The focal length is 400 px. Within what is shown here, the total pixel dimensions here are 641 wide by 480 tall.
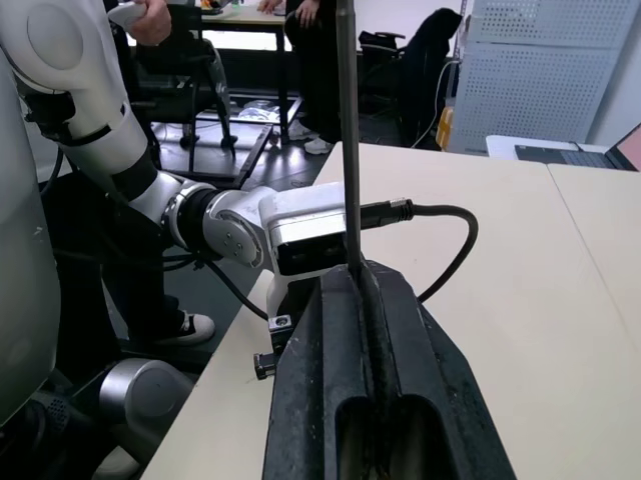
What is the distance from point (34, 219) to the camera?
0.947ft

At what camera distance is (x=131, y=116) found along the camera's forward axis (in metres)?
0.33

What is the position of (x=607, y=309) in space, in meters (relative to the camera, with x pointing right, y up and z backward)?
(0.313, -0.075, -0.416)

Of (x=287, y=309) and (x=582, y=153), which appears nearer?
(x=287, y=309)

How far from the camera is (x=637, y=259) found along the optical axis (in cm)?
48.2

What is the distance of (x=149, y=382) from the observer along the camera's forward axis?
1.491ft

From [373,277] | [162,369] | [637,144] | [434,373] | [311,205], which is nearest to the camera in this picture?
[434,373]

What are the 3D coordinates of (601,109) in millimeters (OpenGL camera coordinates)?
(945, 432, -1282)

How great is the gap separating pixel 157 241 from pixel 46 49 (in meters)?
0.17

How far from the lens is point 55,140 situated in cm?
29.9

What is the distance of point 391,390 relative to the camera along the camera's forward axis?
61 millimetres

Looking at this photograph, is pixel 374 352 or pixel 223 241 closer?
pixel 374 352

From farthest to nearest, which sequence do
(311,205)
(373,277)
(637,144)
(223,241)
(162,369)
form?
(637,144) → (162,369) → (223,241) → (311,205) → (373,277)

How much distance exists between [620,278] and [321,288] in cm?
51.8

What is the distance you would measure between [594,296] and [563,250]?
0.09m

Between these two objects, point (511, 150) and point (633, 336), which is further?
point (511, 150)

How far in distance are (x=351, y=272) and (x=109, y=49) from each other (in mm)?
301

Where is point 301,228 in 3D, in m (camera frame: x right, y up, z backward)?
(-0.007, 0.006, -0.203)

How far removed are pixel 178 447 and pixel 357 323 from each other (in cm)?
30.1

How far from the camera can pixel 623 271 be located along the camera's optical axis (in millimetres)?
465

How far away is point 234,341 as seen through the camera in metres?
0.39

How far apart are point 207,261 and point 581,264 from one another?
1.450 feet

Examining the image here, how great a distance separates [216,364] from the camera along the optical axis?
0.37 metres
